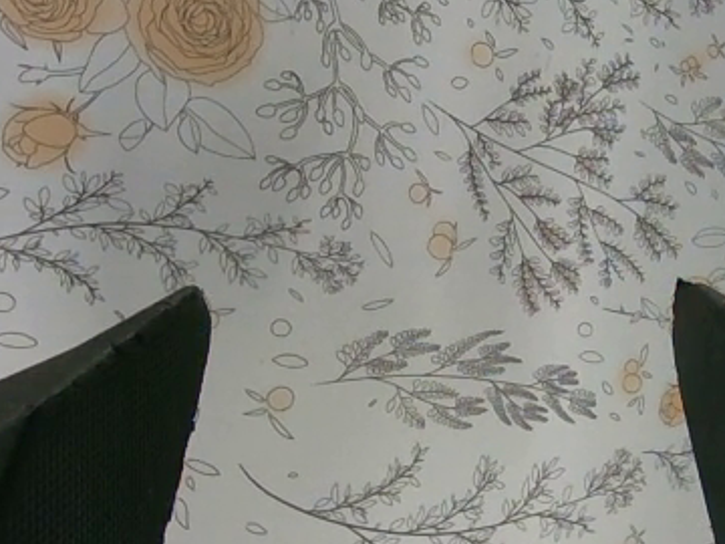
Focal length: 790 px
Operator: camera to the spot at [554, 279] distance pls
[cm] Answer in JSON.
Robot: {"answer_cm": 28.9}
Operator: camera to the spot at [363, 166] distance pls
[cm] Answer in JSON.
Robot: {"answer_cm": 26.1}
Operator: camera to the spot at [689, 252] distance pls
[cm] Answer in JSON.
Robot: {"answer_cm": 30.9}
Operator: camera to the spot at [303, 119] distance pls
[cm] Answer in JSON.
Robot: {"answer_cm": 25.3}
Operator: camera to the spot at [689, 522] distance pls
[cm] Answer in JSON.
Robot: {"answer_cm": 32.2}
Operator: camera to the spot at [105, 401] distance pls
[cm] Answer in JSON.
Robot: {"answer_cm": 11.8}
